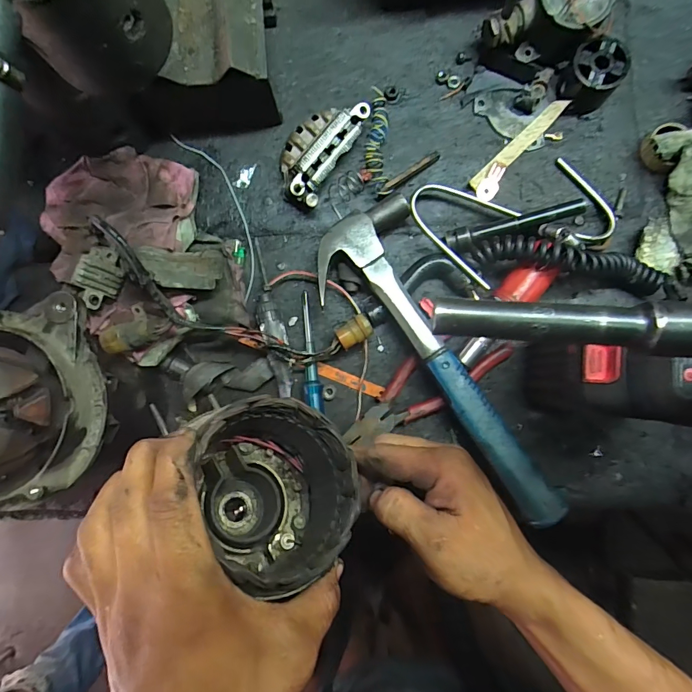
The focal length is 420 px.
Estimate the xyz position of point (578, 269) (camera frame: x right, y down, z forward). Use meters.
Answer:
(0.207, -0.068, 0.374)

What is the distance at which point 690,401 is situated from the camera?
24.1 cm

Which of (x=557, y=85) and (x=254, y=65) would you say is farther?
(x=557, y=85)

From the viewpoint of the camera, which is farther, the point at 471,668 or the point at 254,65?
the point at 471,668

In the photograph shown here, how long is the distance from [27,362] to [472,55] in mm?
492

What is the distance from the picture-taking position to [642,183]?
42.9cm

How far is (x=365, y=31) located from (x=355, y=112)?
0.115 metres

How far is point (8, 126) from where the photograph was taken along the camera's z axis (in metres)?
0.211

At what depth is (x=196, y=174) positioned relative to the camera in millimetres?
432

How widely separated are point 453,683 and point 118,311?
490mm

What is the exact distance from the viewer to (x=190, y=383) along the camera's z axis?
0.422m

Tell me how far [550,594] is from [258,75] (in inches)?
17.59

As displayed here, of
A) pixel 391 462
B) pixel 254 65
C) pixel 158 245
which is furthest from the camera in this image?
pixel 158 245

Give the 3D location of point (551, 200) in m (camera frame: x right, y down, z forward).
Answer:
(0.207, -0.147, 0.426)

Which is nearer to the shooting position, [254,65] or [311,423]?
[311,423]

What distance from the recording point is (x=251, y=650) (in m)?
0.192

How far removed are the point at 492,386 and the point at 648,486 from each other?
0.173m

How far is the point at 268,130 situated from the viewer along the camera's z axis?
17.63 inches

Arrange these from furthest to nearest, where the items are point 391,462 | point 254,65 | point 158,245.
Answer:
point 158,245, point 254,65, point 391,462

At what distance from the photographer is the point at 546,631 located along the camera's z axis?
246mm

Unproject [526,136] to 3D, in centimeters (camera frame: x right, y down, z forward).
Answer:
(18.3, -21.3, 42.8)

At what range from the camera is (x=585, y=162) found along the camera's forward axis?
42.9 cm

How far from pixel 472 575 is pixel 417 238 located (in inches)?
12.28
